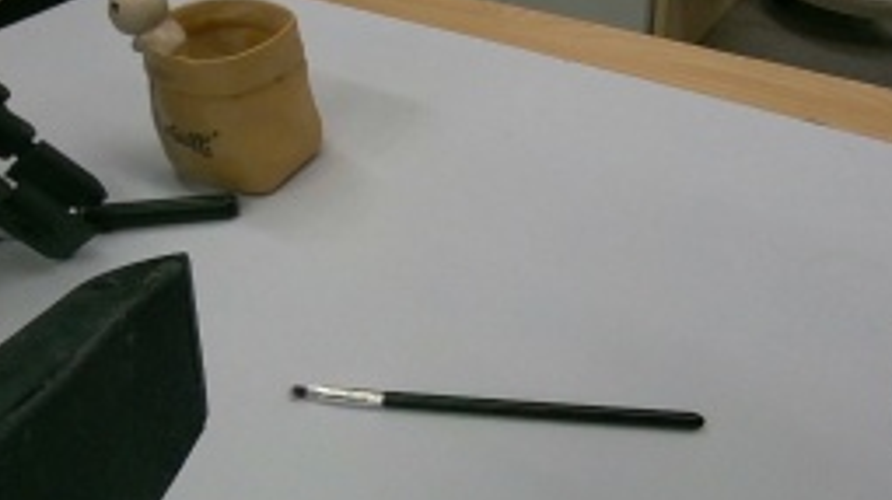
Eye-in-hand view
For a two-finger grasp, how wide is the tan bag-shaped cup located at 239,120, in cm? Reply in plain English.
Around 7.4 centimeters, I'd say.
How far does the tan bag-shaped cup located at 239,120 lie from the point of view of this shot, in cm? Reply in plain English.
35.8 centimeters.
